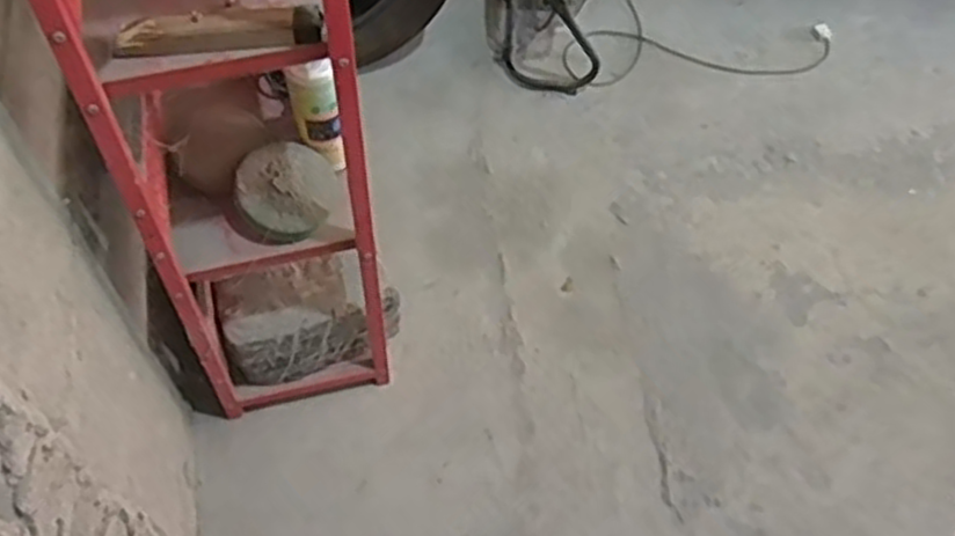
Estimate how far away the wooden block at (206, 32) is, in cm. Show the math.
Endpoints: (116, 37), (323, 24)
True size ≈ 23.2 cm
Size in the image = sqrt((323 - 116)^2 + (37 - 24)^2) = 207 px
Focal length ≈ 860 px
Depth = focal length * true size / size in the image = 860 * 23.2 / 207 = 96.4 cm
